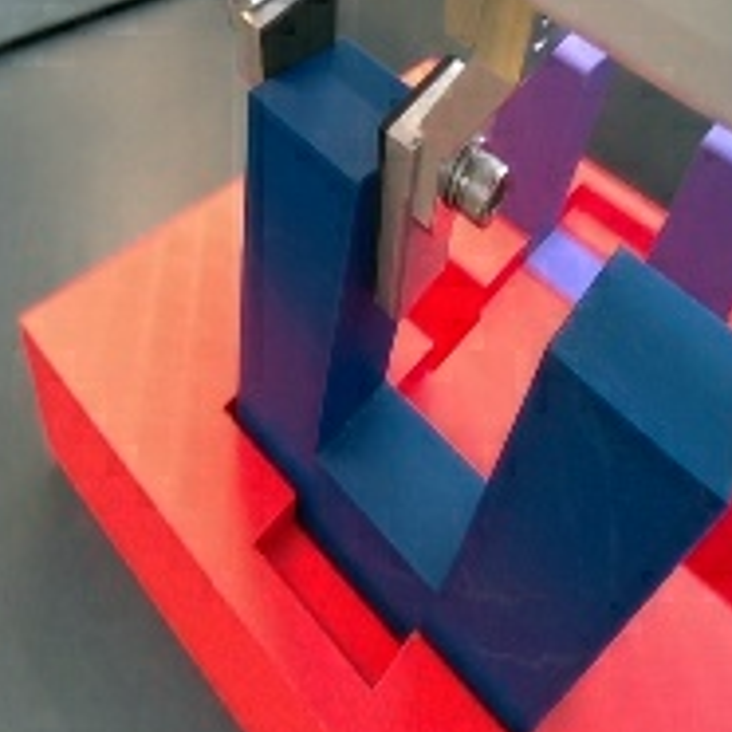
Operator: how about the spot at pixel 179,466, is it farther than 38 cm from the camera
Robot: nope
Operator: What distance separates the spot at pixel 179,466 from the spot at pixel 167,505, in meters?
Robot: 0.010 m
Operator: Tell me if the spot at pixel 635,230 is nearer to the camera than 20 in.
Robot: yep
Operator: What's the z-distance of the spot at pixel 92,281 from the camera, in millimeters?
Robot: 199 mm
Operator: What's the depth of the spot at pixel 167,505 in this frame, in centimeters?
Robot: 16.2 cm
